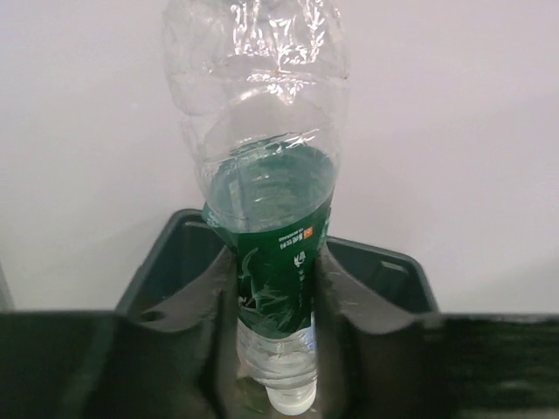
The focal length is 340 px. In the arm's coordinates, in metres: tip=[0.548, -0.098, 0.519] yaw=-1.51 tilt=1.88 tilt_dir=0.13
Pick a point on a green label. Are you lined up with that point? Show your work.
Green label: pixel (274, 265)
Where the gripper would land if lowered straight down: (278, 252)
Offset right in the picture ≈ -0.002 m
Offset up in the picture ≈ -0.018 m
Picture right, in the arm's axes = (cos(yaw), sin(yaw)) = (cos(-1.51), sin(-1.51)) = (0.061, -0.998)
Picture up, in the arm's axes = (-sin(yaw), cos(yaw)) = (0.998, 0.061)
Move = offset right * picture right + offset up * picture up = -0.002 * (0.061, -0.998) + (-0.018) * (0.998, 0.061) = (-0.018, 0.001) m
Goal = tip + move = (0.548, -0.098) + (-0.018, 0.001) = (0.530, -0.097) m
Distance to move = sqrt((-0.018)^2 + 0.001^2) = 0.018 m
Lined up (within 0.02 m)? 0.018 < 0.02, so yes
